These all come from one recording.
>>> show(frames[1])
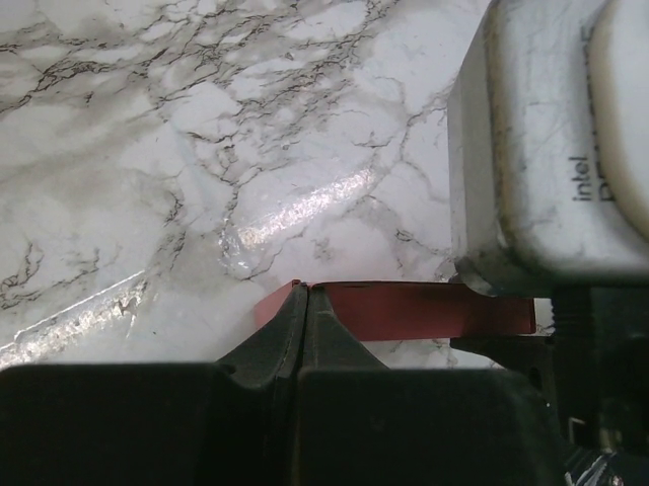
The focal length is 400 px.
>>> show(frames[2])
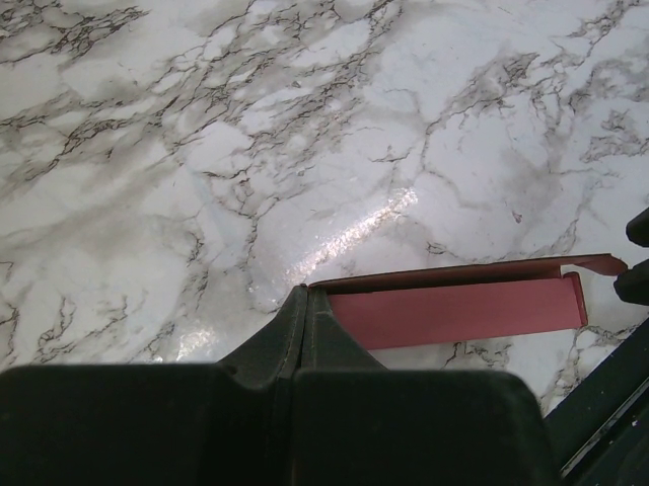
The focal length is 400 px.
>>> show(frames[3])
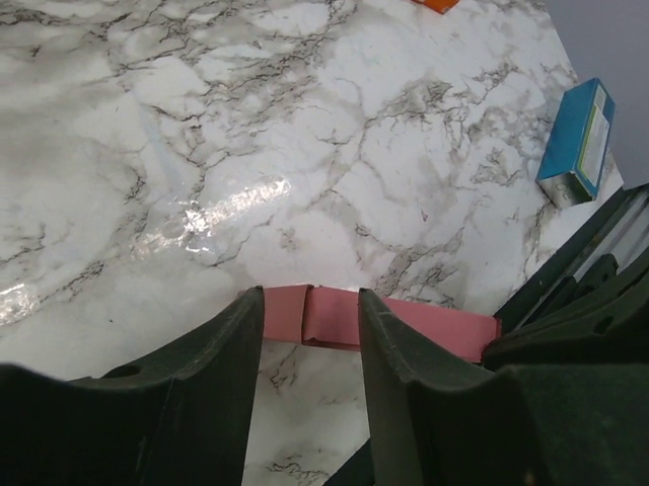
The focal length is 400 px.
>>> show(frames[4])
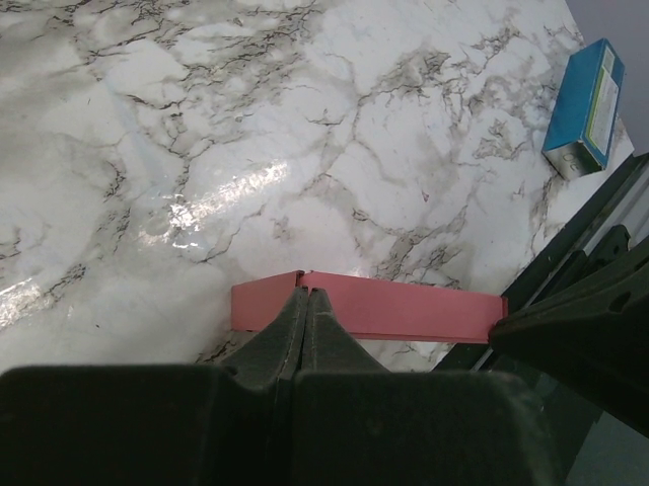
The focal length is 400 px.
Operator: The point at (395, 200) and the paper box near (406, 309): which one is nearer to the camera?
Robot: the paper box near (406, 309)
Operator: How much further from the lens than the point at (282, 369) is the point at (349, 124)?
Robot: about 8.5 inches
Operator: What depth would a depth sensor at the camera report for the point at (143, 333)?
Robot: about 7.7 inches
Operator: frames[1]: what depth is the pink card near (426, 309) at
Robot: about 6.6 inches
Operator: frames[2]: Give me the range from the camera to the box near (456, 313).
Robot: about 6.5 inches
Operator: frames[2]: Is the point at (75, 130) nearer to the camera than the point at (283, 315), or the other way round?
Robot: the point at (283, 315)
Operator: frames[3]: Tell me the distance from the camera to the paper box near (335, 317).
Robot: about 6.5 inches
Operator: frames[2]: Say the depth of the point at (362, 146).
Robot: about 10.9 inches
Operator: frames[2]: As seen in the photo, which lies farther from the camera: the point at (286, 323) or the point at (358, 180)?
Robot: the point at (358, 180)
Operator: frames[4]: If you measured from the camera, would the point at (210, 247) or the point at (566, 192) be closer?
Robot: the point at (210, 247)
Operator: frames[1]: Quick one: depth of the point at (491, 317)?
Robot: about 6.9 inches
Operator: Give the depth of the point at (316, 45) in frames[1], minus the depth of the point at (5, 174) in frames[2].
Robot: 2.2 inches
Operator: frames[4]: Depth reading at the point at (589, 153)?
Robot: about 15.5 inches
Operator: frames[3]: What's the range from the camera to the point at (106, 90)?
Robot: about 8.6 inches
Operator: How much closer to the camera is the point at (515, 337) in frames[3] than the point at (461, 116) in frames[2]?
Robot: 3.8 inches
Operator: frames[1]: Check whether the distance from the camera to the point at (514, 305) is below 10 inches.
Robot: yes
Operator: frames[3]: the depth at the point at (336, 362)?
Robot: about 10.2 inches
